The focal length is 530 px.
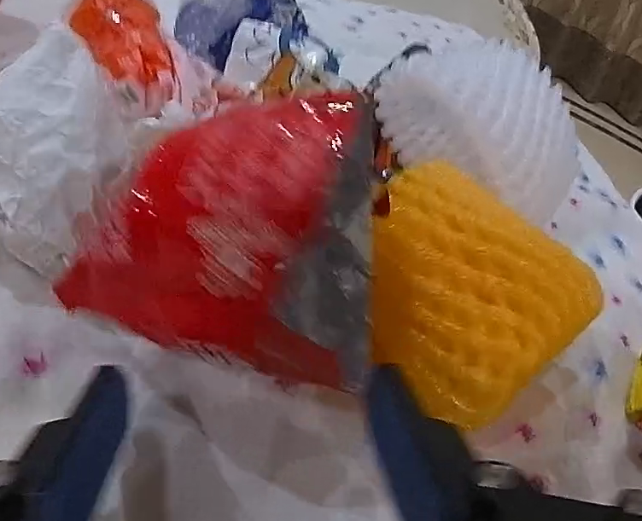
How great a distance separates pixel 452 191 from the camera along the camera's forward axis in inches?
5.50

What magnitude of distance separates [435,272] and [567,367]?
0.290 ft

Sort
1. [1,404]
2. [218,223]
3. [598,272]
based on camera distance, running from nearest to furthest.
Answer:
[218,223], [1,404], [598,272]

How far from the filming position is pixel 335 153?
93 mm

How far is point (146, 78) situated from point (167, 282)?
3.73 inches

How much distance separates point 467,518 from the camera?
0.072 meters

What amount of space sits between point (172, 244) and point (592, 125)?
78.31 inches

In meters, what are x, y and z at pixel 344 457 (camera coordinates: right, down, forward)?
(0.007, 0.052, 0.133)

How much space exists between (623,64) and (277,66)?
2168mm

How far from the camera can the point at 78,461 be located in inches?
3.19

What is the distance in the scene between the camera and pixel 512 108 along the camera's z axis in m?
0.169

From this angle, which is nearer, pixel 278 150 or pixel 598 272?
pixel 278 150

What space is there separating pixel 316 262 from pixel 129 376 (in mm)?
68

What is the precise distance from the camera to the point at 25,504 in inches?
2.61

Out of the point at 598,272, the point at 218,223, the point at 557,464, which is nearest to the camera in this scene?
the point at 218,223

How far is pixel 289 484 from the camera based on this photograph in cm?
12.4

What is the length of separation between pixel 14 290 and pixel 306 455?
9.7 cm

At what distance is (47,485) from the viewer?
70 millimetres

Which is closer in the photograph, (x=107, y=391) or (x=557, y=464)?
(x=107, y=391)

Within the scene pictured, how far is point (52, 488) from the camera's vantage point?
0.070 metres

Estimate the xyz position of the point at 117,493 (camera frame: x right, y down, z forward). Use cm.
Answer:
(-4.6, 5.6, 11.0)

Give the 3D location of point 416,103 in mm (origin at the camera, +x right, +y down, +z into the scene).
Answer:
(33, -52, 171)

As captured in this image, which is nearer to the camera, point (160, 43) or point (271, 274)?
point (271, 274)
